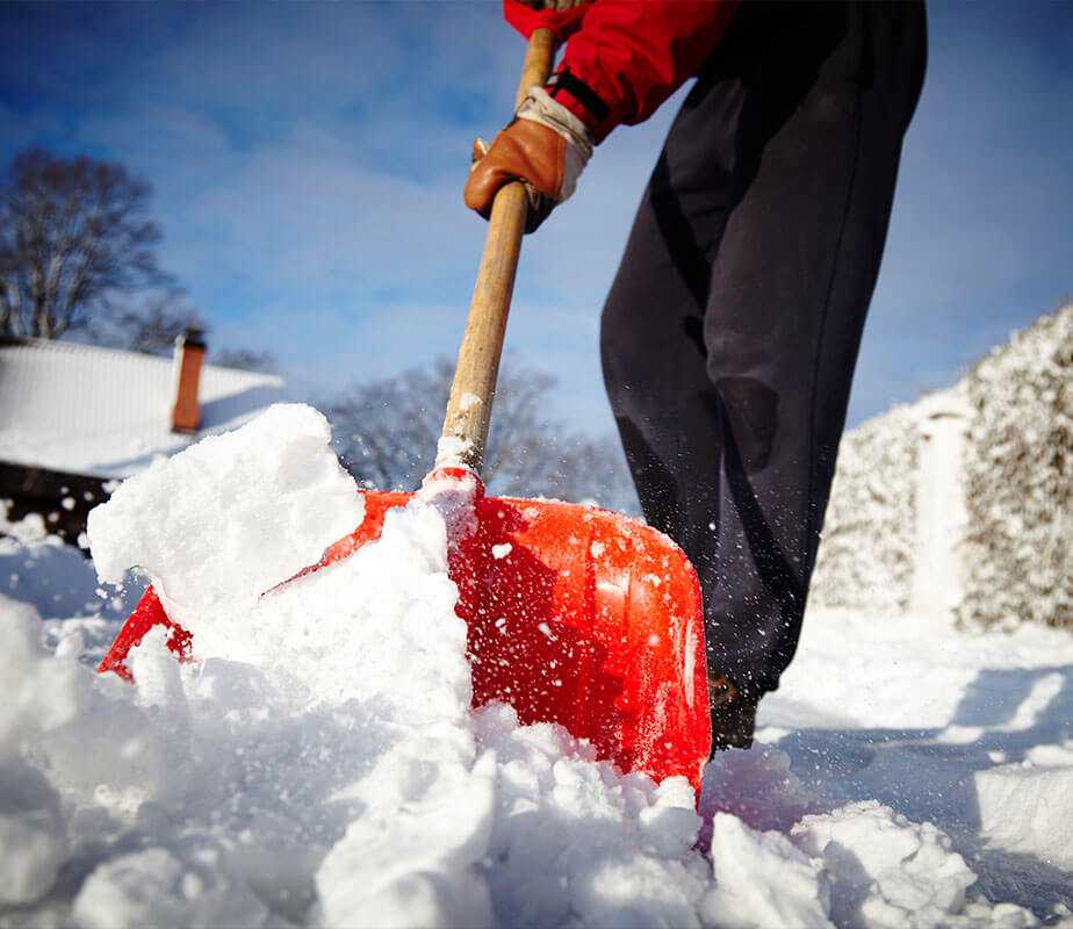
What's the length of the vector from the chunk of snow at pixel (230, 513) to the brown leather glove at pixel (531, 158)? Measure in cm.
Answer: 61.0 cm
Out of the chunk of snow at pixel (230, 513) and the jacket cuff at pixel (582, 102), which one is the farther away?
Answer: the jacket cuff
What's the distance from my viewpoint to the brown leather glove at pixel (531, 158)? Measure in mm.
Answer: 1114 mm
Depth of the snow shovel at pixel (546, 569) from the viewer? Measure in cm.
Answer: 88.8 cm
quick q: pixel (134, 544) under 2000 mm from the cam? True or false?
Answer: true
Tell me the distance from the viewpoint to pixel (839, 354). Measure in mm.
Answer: 1059 mm
